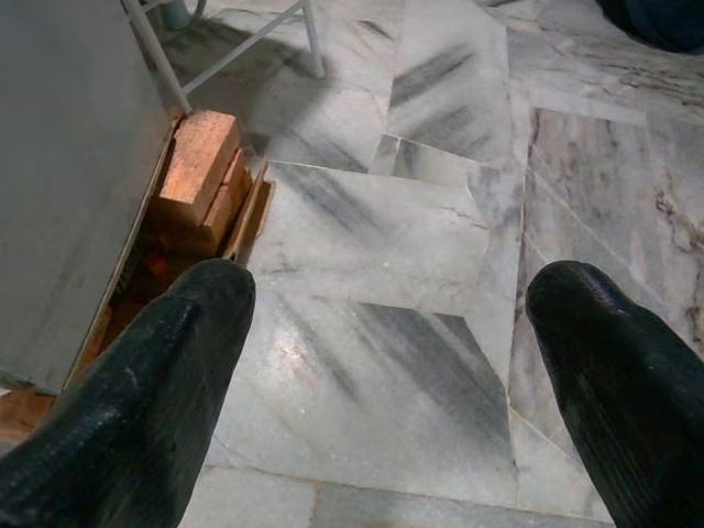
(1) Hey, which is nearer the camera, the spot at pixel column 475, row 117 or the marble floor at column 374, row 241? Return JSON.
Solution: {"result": "marble floor at column 374, row 241"}
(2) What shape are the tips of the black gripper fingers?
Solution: The tips are rounded.
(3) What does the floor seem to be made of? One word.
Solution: Marble
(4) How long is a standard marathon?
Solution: About 42.2 kilometres
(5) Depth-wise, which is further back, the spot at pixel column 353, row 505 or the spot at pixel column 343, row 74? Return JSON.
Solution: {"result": "spot at pixel column 343, row 74"}
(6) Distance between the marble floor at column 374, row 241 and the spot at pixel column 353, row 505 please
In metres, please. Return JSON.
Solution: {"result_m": 0.467}
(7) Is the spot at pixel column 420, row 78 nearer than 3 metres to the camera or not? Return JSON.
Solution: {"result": true}
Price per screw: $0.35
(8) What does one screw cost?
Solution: $0.35 per screw
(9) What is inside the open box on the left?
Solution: It is a stack of reddish-orange bricks.
